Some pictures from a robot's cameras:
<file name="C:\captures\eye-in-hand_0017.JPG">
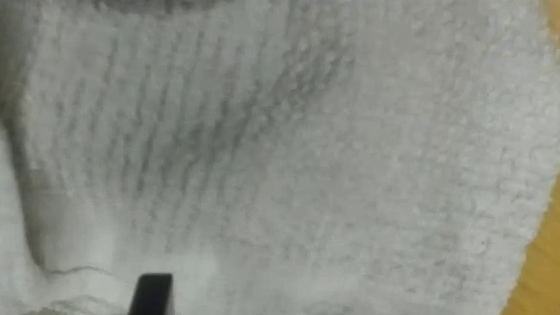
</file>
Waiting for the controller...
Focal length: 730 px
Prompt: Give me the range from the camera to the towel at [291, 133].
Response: Somewhere near 196mm.

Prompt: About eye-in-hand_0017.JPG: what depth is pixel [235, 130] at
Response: Around 193mm.

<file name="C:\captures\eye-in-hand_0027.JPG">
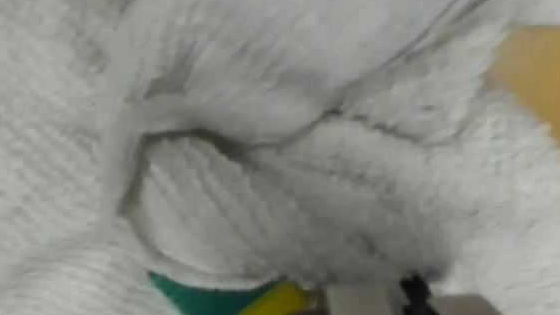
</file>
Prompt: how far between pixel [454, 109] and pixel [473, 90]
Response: My estimate is 9mm.

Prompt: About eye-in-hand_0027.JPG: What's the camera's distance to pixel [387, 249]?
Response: About 230mm from the camera.

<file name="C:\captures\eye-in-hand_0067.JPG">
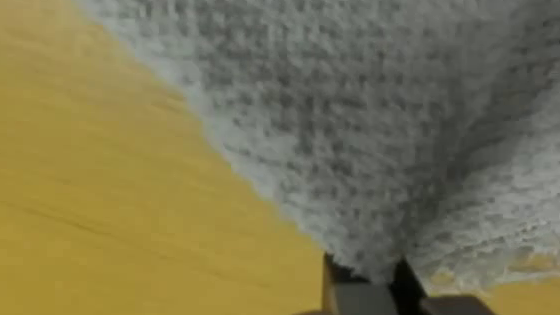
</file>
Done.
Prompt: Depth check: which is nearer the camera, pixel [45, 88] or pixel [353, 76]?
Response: Pixel [353, 76] is nearer.

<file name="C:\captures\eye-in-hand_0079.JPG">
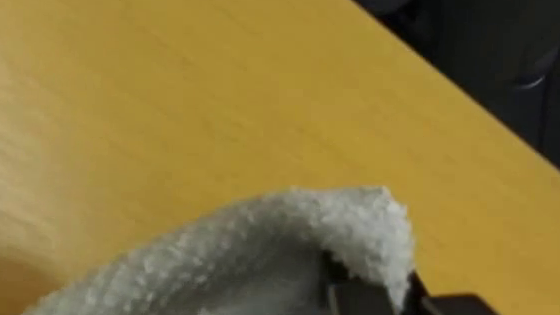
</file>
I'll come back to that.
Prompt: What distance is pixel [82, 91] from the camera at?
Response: Approximately 253mm.

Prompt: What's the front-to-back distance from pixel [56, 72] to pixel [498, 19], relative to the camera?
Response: Close to 661mm.

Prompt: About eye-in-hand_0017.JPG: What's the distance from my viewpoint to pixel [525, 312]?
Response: The depth is 235mm.

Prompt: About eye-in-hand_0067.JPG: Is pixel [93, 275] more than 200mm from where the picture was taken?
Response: yep

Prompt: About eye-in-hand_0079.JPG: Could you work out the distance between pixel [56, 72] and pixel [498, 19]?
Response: It comes to 754mm.

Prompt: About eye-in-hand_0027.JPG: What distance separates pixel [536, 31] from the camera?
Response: Depth: 240mm.

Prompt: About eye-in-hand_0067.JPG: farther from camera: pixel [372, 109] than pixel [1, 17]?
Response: nope

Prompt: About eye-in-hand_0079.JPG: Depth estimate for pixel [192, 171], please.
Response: I'd say 281mm.

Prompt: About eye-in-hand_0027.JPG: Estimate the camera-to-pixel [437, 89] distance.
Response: Looks like 224mm.

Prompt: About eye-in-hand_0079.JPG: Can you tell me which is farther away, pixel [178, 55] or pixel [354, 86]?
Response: Pixel [354, 86] is the more distant one.

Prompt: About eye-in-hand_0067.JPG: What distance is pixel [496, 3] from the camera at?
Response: Depth: 154mm.

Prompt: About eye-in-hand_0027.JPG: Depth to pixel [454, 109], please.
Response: Maybe 226mm.

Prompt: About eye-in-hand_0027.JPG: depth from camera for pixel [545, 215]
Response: Maybe 248mm.

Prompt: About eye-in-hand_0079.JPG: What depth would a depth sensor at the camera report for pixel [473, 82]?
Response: It's 942mm away.

